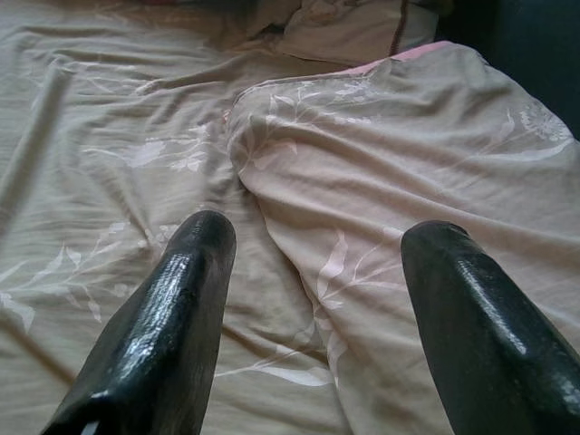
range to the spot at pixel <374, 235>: 0.328 m
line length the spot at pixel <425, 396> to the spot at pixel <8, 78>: 0.701 m
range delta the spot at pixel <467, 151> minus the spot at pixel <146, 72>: -0.216 m
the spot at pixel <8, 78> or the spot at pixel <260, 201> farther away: the spot at pixel <8, 78>
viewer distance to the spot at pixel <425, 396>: 0.255 m
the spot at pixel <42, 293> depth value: 0.355 m
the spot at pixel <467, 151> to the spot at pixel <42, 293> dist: 0.464 m
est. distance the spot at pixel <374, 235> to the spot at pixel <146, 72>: 0.505 m
